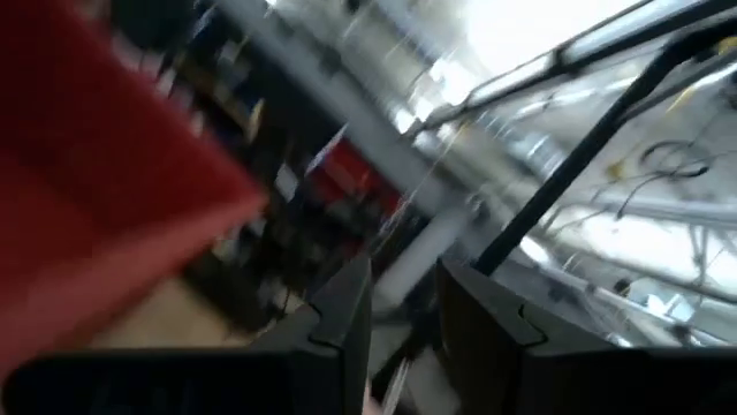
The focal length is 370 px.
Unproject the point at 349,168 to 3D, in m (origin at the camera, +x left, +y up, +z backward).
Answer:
(0.256, 0.500, -4.419)

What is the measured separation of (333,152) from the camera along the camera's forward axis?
14.242 feet

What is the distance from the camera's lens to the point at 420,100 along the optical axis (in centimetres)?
444.1

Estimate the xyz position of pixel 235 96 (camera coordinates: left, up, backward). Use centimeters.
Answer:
(163.1, 138.0, -446.4)

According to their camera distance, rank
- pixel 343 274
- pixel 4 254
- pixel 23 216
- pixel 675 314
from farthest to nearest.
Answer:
pixel 675 314 → pixel 23 216 → pixel 4 254 → pixel 343 274

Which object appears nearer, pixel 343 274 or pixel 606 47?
pixel 343 274

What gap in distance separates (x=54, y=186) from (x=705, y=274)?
14.666 feet

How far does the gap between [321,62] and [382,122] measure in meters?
1.04

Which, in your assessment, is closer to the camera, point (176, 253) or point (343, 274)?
point (343, 274)

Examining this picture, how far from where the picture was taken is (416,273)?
636.3 cm

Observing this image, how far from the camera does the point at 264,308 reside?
0.71 m

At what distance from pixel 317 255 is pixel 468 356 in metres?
0.57

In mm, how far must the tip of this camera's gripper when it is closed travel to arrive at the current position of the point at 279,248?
561

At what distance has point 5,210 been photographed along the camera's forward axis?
42.1 centimetres

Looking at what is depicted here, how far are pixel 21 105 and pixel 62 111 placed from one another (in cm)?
4.9

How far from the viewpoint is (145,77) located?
0.52m

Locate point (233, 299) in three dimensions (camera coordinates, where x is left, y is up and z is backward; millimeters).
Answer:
(243, -155, -656)

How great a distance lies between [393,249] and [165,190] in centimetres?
583.1

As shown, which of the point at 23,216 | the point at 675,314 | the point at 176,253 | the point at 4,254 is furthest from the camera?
the point at 675,314

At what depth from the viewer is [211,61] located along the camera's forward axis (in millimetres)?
4411

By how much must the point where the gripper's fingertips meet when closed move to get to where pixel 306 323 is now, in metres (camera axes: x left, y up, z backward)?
(0.021, -0.001, 0.044)

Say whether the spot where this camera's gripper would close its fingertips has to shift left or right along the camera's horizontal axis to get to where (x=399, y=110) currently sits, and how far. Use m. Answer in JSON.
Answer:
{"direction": "right", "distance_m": 0.345}

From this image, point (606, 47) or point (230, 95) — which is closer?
point (606, 47)

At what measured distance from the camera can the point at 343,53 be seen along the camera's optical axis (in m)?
4.58

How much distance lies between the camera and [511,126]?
417.4 cm

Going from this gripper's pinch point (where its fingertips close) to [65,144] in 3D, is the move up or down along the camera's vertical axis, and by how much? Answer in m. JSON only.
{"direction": "up", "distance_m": 0.111}

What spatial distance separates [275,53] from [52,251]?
4.59 m
